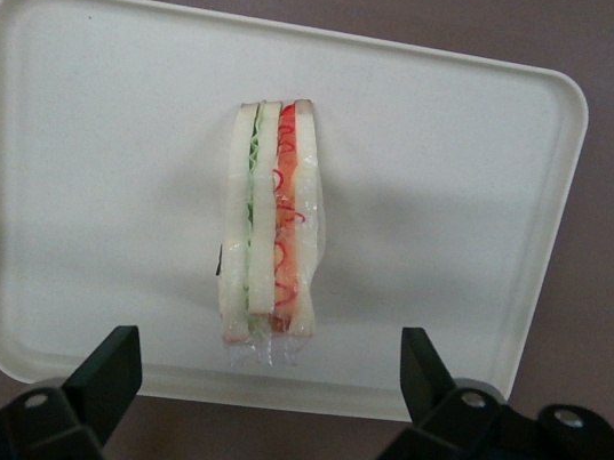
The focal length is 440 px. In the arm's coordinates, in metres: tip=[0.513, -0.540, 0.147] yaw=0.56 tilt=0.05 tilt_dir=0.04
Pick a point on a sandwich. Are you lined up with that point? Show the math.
Sandwich: at (273, 222)
Spot straight below the gripper: (276, 282)
Gap right in the image ≈ -0.002 m
Gap up in the image ≈ 0.026 m
Image right, in the arm's axes = (cos(yaw), sin(yaw)) = (cos(0.56), sin(0.56)) = (0.847, 0.531)
Image up, in the arm's axes = (-sin(yaw), cos(yaw)) = (-0.531, 0.847)
Move = gap right * image right + gap up * image up = -0.002 * (0.847, 0.531) + 0.026 * (-0.531, 0.847) = (-0.015, 0.021) m
Target = tip + move = (0.513, -0.540) + (-0.015, 0.021) = (0.498, -0.519) m
Distance to move = sqrt((-0.015)^2 + 0.021^2) = 0.026 m
Lined up (within 0.02 m)? 0.026 >= 0.02, so no
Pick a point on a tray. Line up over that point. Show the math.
Tray: at (87, 142)
Spot straight below the gripper: (276, 282)
Gap right in the image ≈ -0.122 m
Gap up in the image ≈ 0.061 m
Image right, in the arm's axes = (cos(yaw), sin(yaw)) = (cos(0.56), sin(0.56)) = (0.847, 0.531)
Image up, in the arm's axes = (-sin(yaw), cos(yaw)) = (-0.531, 0.847)
Move = gap right * image right + gap up * image up = -0.122 * (0.847, 0.531) + 0.061 * (-0.531, 0.847) = (-0.136, -0.013) m
Target = tip + move = (0.513, -0.540) + (-0.136, -0.013) = (0.377, -0.553) m
Distance to move = sqrt((-0.136)^2 + (-0.013)^2) = 0.137 m
Lined up already (within 0.02 m)? 0.137 >= 0.02, so no
